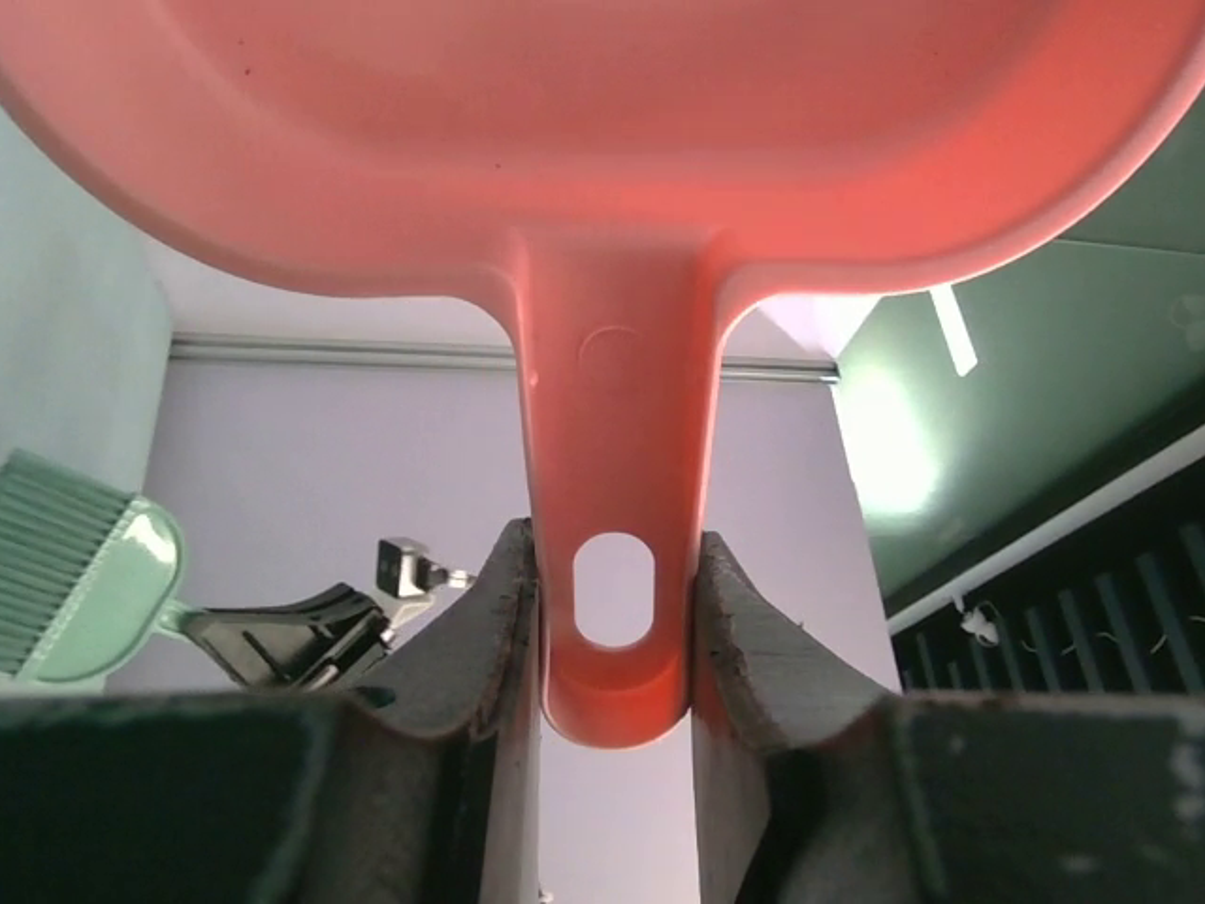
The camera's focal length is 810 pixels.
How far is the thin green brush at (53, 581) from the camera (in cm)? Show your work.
Actual span ≈ 12.0 cm
Endpoints: (16, 678), (93, 480)
Apparent span = √((93 − 16)² + (678 − 480)²) = 212 px
Distance = focal length × actual span ÷ apparent span = 810 × 12.0 ÷ 212 = 45.8 cm
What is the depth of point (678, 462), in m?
0.11
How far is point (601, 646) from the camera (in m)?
0.12
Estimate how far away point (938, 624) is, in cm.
267.3
